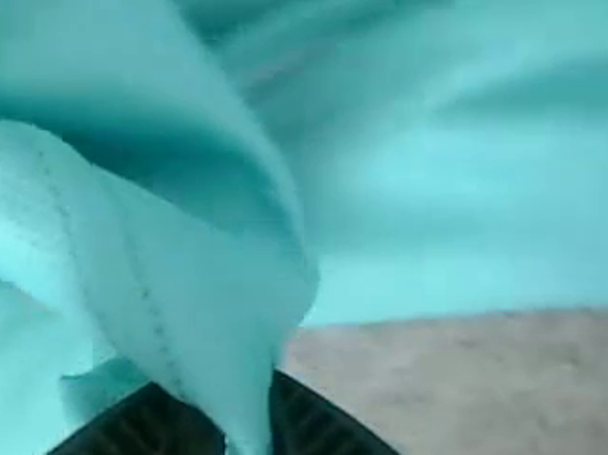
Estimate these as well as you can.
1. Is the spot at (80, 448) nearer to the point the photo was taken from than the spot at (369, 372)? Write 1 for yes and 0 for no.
1
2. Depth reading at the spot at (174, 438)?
approx. 113 millimetres
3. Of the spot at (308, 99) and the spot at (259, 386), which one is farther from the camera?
the spot at (308, 99)
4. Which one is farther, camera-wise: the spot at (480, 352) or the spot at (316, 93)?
the spot at (480, 352)
